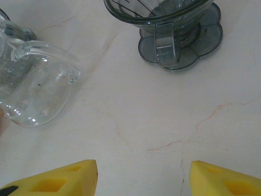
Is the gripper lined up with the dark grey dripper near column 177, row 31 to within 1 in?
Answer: No
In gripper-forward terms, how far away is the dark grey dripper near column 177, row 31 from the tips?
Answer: 3.7 in
